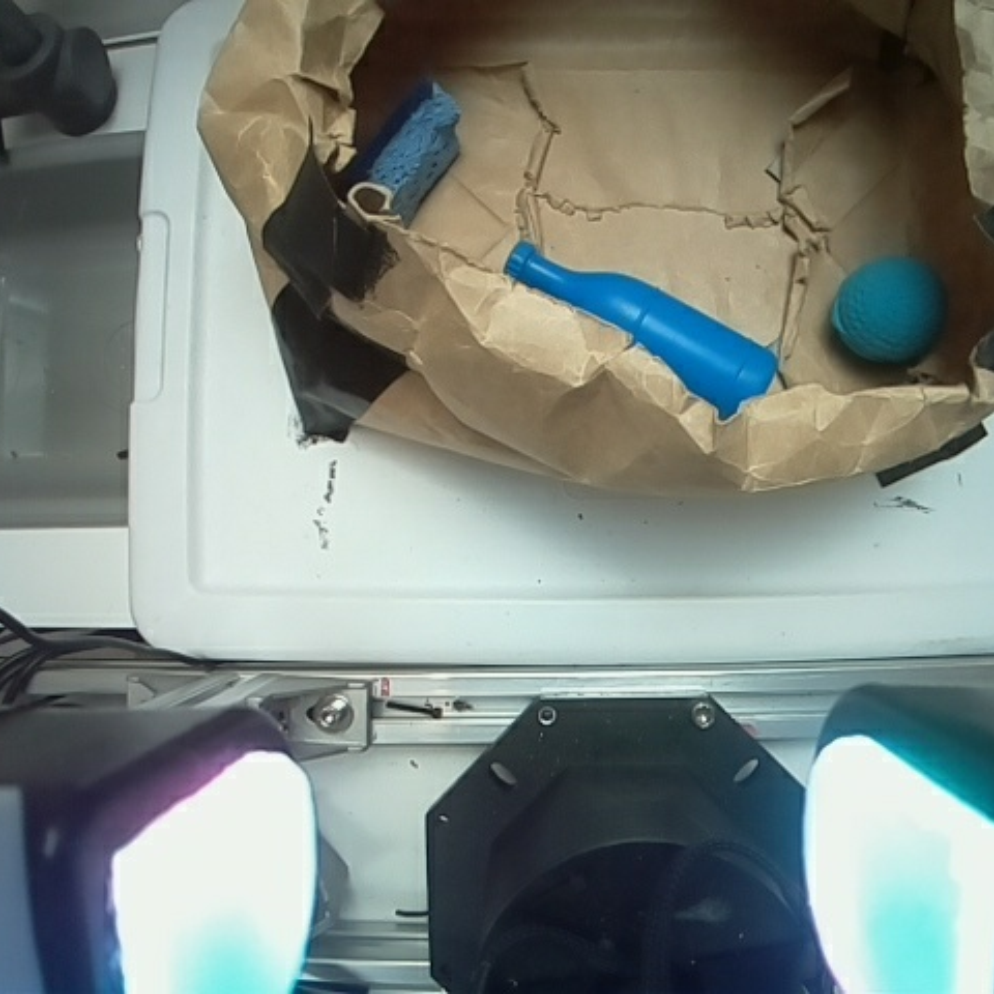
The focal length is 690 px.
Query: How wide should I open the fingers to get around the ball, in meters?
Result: 0.040 m
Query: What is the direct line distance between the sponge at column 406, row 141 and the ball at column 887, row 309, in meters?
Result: 0.194 m
